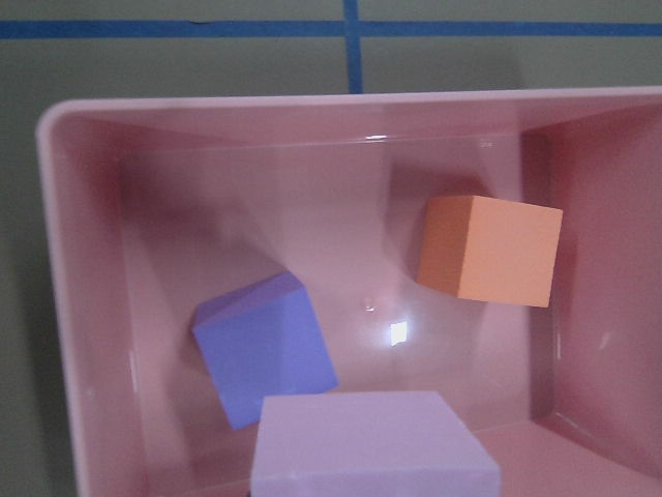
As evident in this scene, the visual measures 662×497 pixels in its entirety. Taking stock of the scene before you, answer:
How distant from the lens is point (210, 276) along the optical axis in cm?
29.4

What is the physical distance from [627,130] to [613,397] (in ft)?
0.548

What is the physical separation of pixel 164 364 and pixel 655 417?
0.295 metres

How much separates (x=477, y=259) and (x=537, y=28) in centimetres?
18.5

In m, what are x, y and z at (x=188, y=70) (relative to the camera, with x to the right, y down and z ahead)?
(-0.086, -0.109, 0.291)

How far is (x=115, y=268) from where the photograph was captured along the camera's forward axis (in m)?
0.263

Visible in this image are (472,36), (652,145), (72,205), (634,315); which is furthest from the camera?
(472,36)

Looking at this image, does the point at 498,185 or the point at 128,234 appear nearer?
the point at 128,234

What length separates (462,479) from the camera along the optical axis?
0.440 ft

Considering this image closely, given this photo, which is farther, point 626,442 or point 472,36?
point 472,36

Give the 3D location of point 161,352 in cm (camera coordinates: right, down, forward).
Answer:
(-10.3, 6.2, 29.1)

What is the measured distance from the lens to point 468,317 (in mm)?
338

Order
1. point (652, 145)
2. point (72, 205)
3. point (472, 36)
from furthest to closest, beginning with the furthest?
point (472, 36)
point (652, 145)
point (72, 205)

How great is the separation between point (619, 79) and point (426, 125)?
19.7 centimetres

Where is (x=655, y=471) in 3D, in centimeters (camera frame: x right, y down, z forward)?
(19.2, 13.1, 28.2)

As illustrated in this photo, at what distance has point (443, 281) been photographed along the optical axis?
11.66 inches

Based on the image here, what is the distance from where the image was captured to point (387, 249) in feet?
1.047

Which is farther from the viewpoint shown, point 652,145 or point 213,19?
point 213,19

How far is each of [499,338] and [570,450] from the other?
84mm

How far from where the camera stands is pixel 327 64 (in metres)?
0.310

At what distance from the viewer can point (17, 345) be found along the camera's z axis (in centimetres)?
28.4

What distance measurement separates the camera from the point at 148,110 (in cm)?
18.9

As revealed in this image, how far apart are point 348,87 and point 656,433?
283mm
